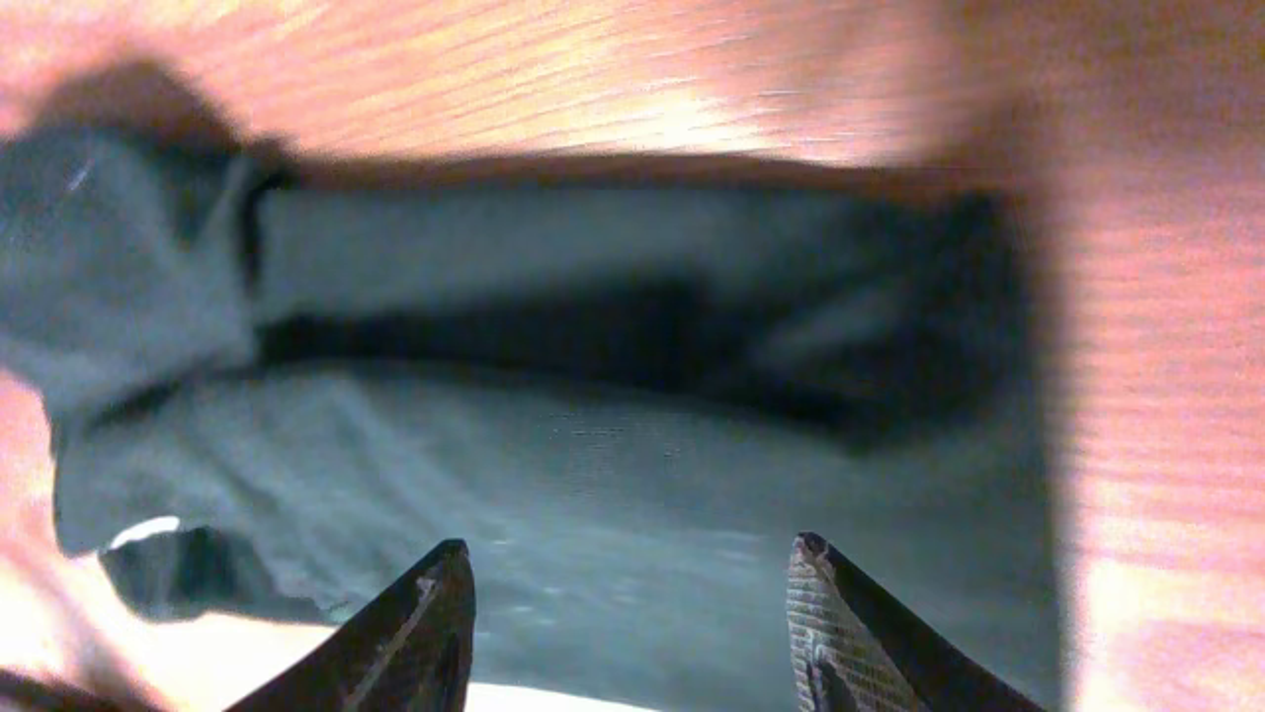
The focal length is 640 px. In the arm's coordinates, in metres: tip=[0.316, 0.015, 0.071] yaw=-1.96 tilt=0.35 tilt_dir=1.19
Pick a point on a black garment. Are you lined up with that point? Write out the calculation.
Black garment: at (621, 382)
Going straight down, the gripper lands at: (721, 395)
Gap right in the picture ≈ -0.025 m
Gap up in the picture ≈ -0.002 m
Picture right, in the arm's axes = (cos(yaw), sin(yaw)) = (cos(-1.96), sin(-1.96)) = (-0.379, -0.925)
Picture up, in the arm's axes = (-sin(yaw), cos(yaw)) = (0.925, -0.379)
Move = gap right × picture right + gap up × picture up = -0.025 × (-0.379, -0.925) + (-0.002) × (0.925, -0.379) = (0.008, 0.024) m
Target = tip + move = (0.316, 0.015) + (0.008, 0.024) = (0.324, 0.039) m
Distance to move = √(0.008² + 0.024²) = 0.025 m
Lined up (within 0.02 m)? 0.025 ≥ 0.02, so no
